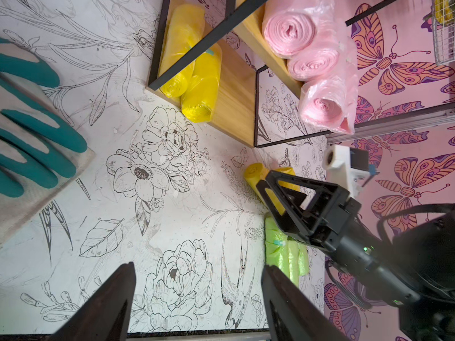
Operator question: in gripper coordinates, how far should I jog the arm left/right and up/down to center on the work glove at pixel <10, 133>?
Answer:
Left by 0.170 m; up by 0.036 m
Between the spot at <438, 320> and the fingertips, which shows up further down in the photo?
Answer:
The spot at <438, 320>
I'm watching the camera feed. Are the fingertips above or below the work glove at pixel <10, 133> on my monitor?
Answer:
Below
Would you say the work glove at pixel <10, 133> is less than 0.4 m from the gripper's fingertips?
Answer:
Yes
